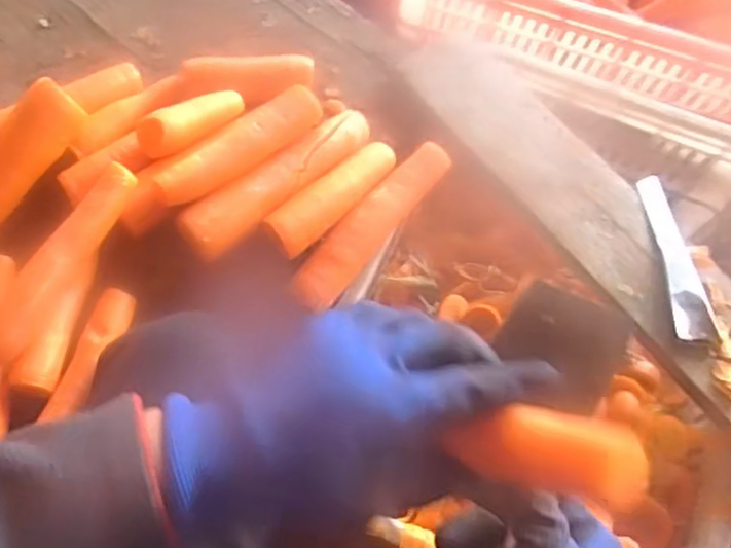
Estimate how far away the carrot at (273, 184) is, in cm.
63.1
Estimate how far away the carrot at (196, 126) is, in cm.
63.8
